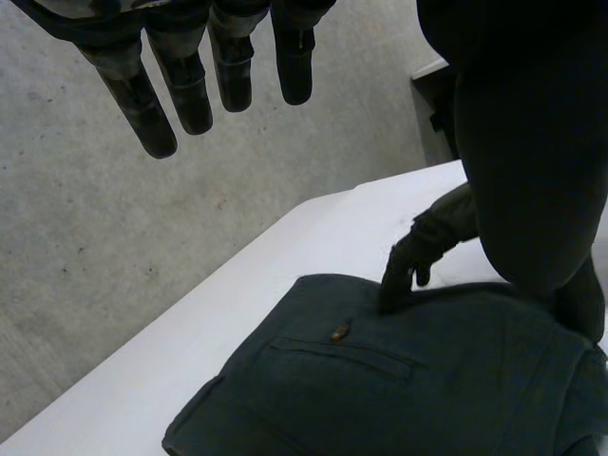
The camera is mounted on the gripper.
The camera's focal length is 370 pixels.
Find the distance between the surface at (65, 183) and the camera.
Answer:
579 mm.
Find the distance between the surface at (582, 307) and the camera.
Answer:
234 mm.
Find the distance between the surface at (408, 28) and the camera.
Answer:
1678 mm.
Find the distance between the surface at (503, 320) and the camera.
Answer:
281 mm.
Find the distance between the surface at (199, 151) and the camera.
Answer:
772 mm.
